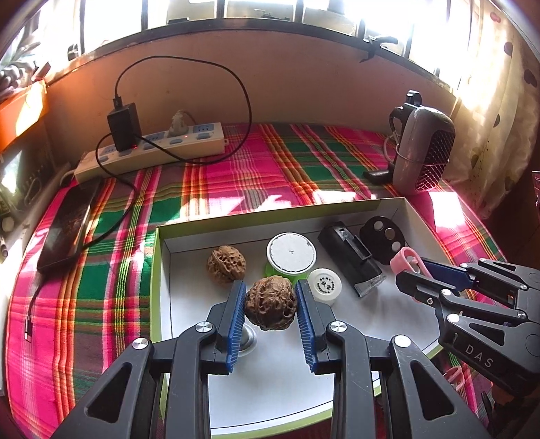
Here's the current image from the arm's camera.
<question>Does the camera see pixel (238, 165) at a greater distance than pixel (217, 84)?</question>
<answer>no</answer>
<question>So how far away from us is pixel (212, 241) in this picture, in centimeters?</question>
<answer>17.0</answer>
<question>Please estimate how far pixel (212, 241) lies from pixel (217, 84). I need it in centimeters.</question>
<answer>30.9</answer>
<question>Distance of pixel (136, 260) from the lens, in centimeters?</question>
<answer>16.2</answer>
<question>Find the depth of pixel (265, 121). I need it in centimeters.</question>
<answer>40.0</answer>
